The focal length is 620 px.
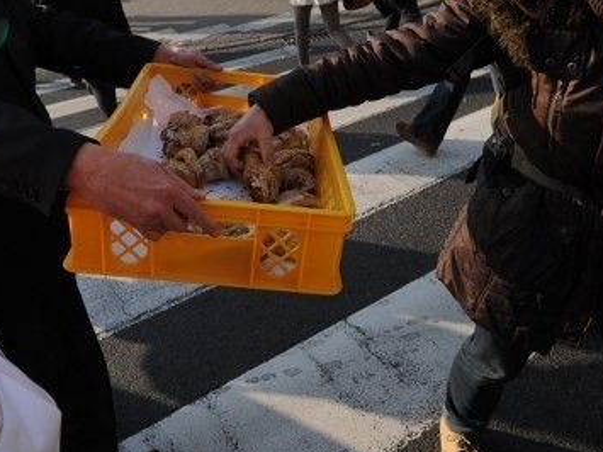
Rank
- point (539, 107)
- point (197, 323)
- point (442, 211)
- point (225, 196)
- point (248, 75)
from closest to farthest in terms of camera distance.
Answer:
point (539, 107) < point (225, 196) < point (248, 75) < point (197, 323) < point (442, 211)

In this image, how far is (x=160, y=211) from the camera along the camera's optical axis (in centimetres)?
139

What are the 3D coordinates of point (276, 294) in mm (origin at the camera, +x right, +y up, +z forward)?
(-153, -359, 3497)

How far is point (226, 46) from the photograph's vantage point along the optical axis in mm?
8371

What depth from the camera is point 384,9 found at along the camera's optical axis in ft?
21.4

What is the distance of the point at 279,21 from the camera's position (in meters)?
9.56

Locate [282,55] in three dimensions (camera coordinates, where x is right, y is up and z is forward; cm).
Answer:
(-25, 220, 773)

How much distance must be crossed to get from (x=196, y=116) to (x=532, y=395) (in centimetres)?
182

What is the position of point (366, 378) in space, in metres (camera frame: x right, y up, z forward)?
(0.27, -0.66, 2.93)

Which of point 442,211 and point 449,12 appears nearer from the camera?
point 449,12

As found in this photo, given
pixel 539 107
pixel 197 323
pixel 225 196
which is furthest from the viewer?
pixel 197 323

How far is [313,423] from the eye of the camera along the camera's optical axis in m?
2.73

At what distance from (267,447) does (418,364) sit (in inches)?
31.5

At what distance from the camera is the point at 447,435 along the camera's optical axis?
2429mm

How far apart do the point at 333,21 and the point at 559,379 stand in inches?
192

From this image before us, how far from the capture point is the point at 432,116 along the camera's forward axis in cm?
464

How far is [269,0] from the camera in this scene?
36.2ft

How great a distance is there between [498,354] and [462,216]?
44cm

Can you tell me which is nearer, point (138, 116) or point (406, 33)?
point (406, 33)

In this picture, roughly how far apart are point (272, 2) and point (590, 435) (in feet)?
31.8

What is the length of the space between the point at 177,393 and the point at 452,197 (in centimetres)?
226

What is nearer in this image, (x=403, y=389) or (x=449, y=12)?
(x=449, y=12)

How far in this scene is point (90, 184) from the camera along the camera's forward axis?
1.37m
